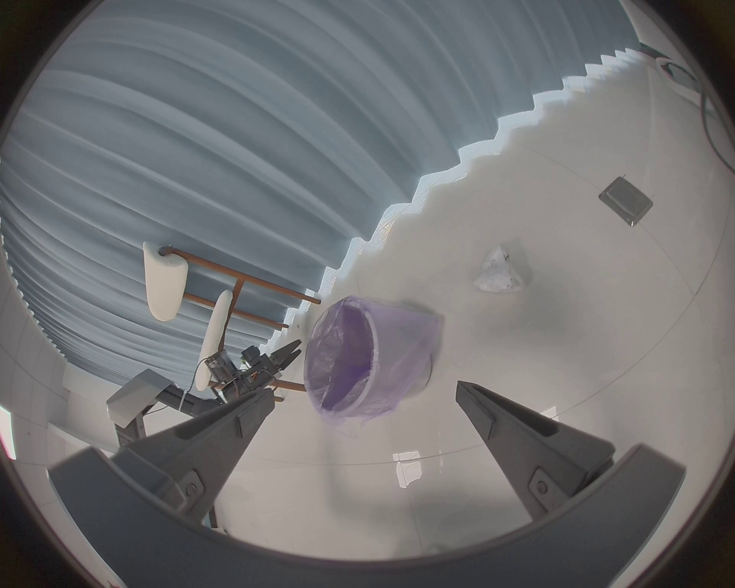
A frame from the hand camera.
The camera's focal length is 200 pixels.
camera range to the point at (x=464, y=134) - 539 millimeters.
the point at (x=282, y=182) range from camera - 541 millimeters.
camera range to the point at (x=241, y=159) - 500 millimeters.
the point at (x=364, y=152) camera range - 525 millimeters.
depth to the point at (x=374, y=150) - 542 millimeters.
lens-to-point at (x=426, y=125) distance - 479 millimeters.
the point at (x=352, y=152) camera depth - 547 millimeters.
